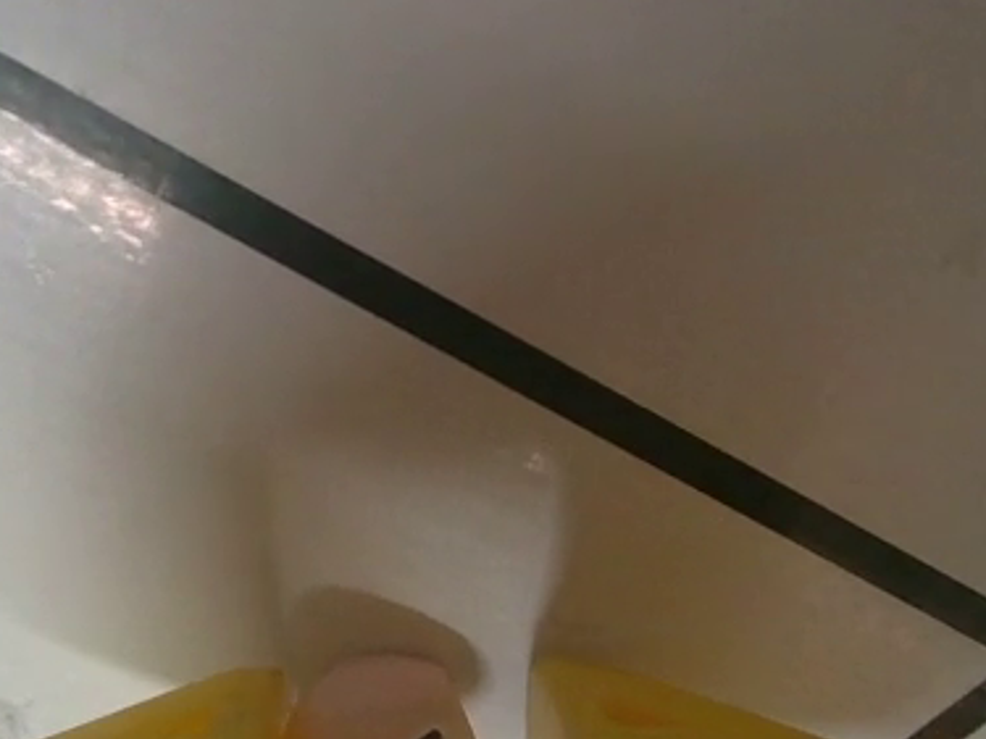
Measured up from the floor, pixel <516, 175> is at 0 cm.
